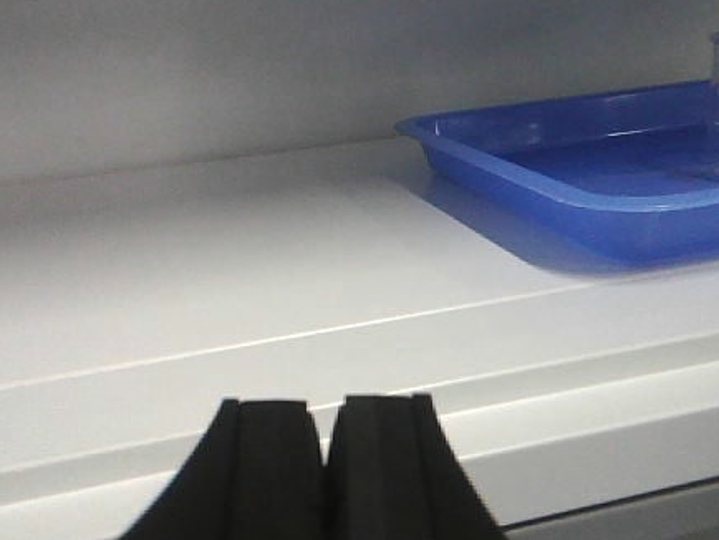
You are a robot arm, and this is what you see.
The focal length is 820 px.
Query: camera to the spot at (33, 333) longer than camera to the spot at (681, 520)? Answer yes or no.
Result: Yes.
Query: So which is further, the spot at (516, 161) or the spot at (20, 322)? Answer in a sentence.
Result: The spot at (516, 161) is further.
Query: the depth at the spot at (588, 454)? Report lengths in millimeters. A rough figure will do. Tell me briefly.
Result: Roughly 234 millimeters from the viewpoint.
